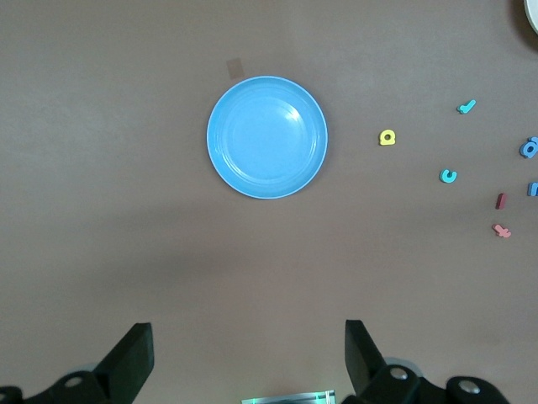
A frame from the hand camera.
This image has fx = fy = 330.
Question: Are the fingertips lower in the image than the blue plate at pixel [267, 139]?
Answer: Yes.

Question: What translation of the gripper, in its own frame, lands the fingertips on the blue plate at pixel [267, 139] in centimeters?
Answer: I can touch the blue plate with my fingertips by moving 0.3 centimetres to the right, 14.0 centimetres up and 40.0 centimetres forward.

